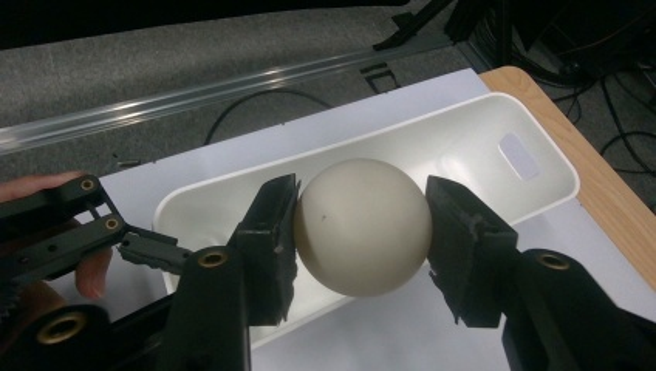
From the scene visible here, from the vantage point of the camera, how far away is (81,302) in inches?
9.93

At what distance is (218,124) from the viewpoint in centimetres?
115.4

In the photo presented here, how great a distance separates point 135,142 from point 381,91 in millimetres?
878

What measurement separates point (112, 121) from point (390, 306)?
1.166 meters

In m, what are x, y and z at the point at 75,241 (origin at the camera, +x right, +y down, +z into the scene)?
(-0.111, 0.025, 0.147)

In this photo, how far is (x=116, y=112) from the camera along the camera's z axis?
1.102m

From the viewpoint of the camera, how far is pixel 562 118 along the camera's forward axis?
42.5 cm

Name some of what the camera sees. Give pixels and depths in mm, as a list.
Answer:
- white ball (364, 228): 80 mm
- white bin (543, 150): 258 mm

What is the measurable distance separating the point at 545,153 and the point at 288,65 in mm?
1143

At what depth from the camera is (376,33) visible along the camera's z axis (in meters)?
1.423

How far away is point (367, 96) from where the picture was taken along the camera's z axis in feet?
4.159

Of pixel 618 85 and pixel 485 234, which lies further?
pixel 618 85

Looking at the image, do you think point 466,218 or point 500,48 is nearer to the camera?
point 466,218

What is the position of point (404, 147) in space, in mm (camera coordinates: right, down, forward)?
(66, -32, 286)

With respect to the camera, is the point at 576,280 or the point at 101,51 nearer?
the point at 576,280

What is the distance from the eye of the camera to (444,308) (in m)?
0.283

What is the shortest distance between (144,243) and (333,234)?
0.117 m

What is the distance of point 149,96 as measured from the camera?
3.748 ft
